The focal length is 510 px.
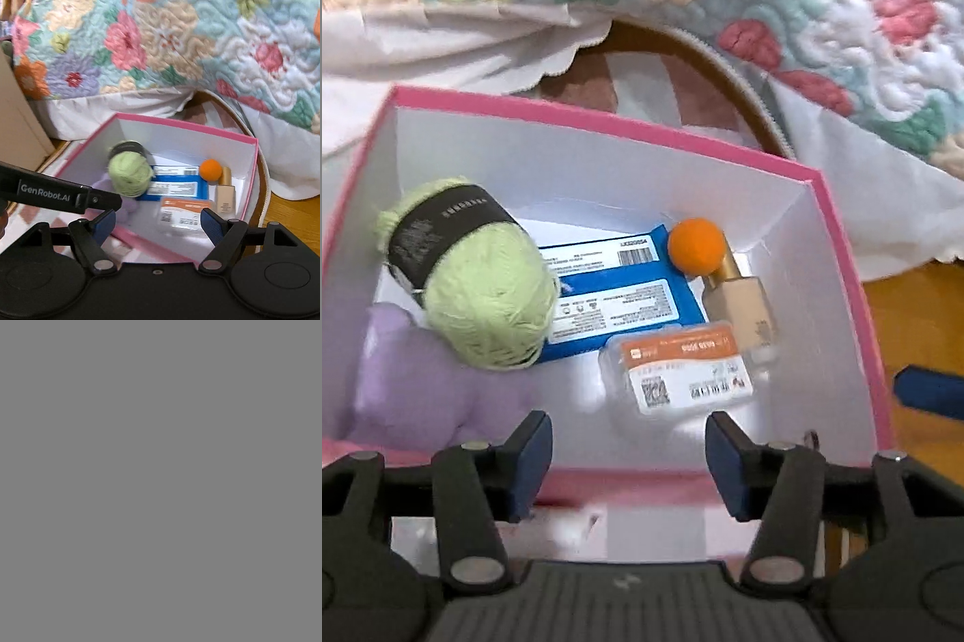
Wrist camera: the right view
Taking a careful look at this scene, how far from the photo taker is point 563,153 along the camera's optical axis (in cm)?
30.0

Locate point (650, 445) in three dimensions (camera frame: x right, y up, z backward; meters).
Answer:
(0.004, -0.077, -0.312)

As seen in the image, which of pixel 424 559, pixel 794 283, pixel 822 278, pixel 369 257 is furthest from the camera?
pixel 794 283

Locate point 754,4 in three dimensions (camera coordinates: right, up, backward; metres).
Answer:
(0.067, 0.186, -0.254)

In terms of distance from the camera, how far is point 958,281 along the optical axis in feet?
1.764

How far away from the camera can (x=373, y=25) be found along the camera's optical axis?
10.69 inches

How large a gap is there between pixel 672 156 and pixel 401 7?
216 millimetres

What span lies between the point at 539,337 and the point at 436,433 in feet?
0.255

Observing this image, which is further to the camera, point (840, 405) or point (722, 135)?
point (722, 135)

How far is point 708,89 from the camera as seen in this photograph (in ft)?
1.114

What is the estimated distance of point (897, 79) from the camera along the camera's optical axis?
268 millimetres

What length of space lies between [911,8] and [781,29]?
84 millimetres

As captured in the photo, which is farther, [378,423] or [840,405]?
[840,405]

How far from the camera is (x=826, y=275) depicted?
0.311 meters

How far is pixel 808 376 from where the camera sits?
0.316m

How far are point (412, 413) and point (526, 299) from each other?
8.7 centimetres

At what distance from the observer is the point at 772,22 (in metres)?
0.263

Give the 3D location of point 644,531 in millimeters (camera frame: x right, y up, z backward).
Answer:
(2, -125, -286)

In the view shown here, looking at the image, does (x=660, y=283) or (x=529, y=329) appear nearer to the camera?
(x=529, y=329)

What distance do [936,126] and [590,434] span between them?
0.306m

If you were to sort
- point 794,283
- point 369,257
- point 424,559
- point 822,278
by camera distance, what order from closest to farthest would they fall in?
point 424,559 → point 369,257 → point 822,278 → point 794,283

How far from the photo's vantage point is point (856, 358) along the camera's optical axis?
27.5cm

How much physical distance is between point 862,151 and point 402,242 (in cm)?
30.6
